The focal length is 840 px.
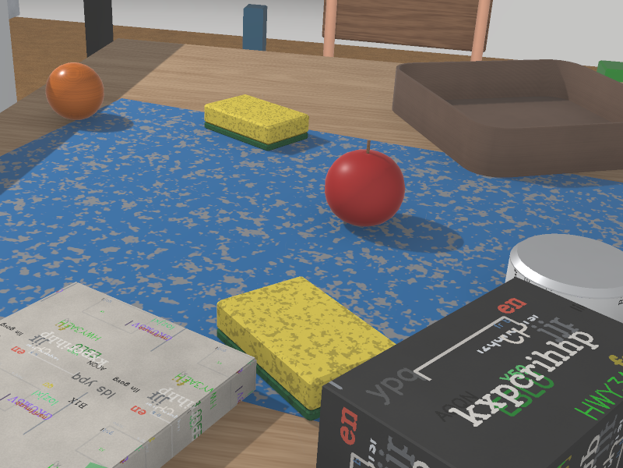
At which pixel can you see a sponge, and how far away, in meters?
(256, 122), 0.797 meters

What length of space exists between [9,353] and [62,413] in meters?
0.062

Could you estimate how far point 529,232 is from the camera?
665mm

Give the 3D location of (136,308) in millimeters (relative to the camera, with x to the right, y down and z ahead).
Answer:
(-102, 43, 489)

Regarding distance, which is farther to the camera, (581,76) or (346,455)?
(581,76)

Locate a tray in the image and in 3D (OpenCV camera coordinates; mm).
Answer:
[515, 106], at (235, -147, 968)

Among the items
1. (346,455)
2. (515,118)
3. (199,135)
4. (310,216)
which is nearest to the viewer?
(346,455)

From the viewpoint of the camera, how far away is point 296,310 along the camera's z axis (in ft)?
1.601

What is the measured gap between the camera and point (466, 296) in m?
0.565

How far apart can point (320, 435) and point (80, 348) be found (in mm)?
150

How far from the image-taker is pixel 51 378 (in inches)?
16.69

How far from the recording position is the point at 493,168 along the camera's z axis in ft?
2.513

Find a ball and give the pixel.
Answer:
(75, 91)

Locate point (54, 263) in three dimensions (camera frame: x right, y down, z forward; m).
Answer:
(-0.176, 0.020, 0.576)

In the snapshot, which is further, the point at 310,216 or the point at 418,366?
the point at 310,216

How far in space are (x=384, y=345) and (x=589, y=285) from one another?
14.5 cm

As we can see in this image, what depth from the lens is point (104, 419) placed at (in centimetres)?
39.8

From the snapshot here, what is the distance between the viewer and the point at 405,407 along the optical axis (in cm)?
35.5

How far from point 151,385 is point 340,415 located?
0.111m

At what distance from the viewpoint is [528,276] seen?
52.8cm
